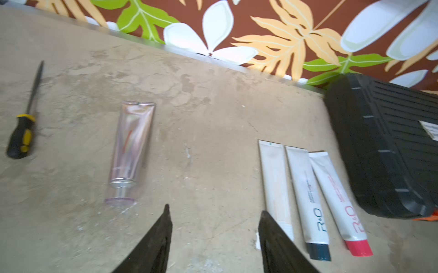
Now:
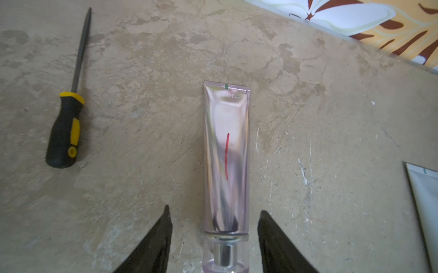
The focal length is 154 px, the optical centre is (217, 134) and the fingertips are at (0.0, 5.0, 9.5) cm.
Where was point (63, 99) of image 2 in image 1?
[19, 118]
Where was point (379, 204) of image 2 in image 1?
[237, 165]
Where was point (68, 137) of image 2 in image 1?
[21, 140]
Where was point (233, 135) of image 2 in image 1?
[136, 131]
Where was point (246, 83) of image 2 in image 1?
[153, 100]
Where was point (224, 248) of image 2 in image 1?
[119, 188]
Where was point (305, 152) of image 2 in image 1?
[190, 139]
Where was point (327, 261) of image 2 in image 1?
[197, 200]
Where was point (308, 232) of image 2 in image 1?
[186, 184]
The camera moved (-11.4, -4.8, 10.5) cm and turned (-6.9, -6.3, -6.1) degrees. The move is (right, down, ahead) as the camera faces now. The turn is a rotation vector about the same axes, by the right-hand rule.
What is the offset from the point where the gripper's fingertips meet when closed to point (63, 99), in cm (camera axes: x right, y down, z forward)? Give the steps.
Same point in image 1: (19, 118)
Lens distortion: small, but non-square pixels can throw off triangulation
Estimated depth ≈ 13.2 cm
Right of the camera ≈ -13.4 cm
Down from the camera ≈ -2.8 cm
From the fingertips = (right, down, depth) − fingertips = (-13.4, -2.8, 13.2) − (0.0, 5.0, 9.5) = (-13.4, -7.8, 3.7) cm
Between the fingers? no
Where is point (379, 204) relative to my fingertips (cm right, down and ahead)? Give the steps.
Same point in image 1: (237, 165)
Lens distortion: small
Corrected for the turn = (237, 165) rotated by (6.9, 6.3, 6.1) degrees = (252, 149)
Parallax in x = 252 − 379 = -127 px
Pixels from centre = 252 − 217 = 35 px
Depth = (focal length × move right − pixels from centre × move ahead) / parallax = (154 × (-11.4) − 35 × 10.5) / (-127) = (-1755.6 − 367.5) / (-127) = -2123.1 / (-127) = 16.7 cm
Right of the camera ≈ 17.7 cm
Down from the camera ≈ 7.3 cm
From the fingertips = (right, down, depth) − fingertips = (17.7, 7.3, 16.7) − (0.0, 5.0, 9.5) = (17.7, 2.3, 7.2) cm
Between the fingers? no
